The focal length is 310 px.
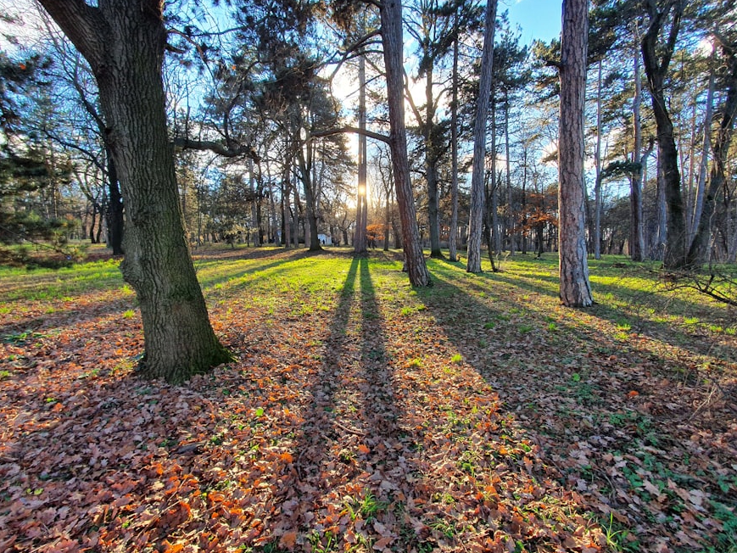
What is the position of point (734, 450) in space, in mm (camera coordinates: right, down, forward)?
(3073, 1470, 2673)

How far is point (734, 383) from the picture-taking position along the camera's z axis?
3.28 meters

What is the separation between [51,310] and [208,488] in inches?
265

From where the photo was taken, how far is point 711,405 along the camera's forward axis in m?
3.02

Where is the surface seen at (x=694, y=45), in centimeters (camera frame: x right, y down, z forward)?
(1191, -845, 1181)

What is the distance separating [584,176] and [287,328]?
6753 mm

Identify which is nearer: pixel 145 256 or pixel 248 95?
pixel 145 256

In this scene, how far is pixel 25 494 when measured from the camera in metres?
2.32

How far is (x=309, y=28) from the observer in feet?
24.3

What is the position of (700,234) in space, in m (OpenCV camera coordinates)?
(9.77, -1.22, 9.43)

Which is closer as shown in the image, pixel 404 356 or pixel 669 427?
pixel 669 427

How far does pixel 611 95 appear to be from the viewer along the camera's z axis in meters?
19.4

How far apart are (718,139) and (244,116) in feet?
32.3

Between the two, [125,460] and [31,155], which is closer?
[125,460]

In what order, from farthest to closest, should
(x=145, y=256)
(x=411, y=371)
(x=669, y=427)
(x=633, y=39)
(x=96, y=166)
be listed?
1. (x=96, y=166)
2. (x=633, y=39)
3. (x=411, y=371)
4. (x=145, y=256)
5. (x=669, y=427)

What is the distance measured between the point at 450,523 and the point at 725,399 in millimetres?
3248

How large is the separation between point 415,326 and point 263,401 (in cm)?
340

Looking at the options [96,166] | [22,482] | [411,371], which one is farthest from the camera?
[96,166]

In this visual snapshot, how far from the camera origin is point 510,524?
2194 millimetres

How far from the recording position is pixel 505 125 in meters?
20.2

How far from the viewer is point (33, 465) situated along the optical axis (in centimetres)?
259

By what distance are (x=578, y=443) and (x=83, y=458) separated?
4.53 metres

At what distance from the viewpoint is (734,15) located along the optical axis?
997 centimetres
